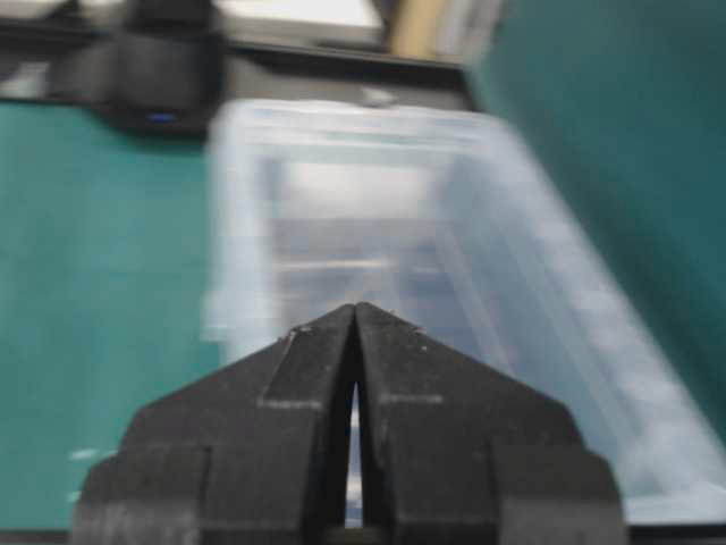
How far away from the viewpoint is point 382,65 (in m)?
0.889

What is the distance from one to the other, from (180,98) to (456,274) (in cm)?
36.0

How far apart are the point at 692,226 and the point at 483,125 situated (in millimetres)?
188

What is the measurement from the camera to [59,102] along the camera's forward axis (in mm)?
734

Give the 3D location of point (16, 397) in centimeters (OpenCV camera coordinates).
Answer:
(-21.7, 7.3, 46.8)

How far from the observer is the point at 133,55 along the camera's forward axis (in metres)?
0.663

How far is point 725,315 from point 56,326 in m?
0.476

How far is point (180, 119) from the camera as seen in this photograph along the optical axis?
70.3 cm

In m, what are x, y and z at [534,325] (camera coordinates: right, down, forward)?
(0.103, 0.025, 0.431)

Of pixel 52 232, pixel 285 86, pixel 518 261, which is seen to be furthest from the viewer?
pixel 285 86

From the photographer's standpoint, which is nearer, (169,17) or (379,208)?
(379,208)

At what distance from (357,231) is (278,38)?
0.640 m

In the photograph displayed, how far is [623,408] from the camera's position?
0.359m

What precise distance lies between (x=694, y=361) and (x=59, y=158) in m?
0.567

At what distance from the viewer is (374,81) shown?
892mm

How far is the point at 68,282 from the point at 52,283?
1.1 centimetres

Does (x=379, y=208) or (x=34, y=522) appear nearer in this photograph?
(x=34, y=522)

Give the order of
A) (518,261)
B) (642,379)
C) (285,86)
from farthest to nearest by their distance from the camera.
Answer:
(285,86) → (518,261) → (642,379)

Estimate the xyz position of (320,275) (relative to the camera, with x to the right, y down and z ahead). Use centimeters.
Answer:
(-2.3, -0.5, 44.1)

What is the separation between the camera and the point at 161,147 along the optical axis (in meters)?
0.713

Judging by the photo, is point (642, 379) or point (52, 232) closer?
point (642, 379)

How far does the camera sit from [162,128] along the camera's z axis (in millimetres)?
702

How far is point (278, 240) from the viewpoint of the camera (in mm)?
452
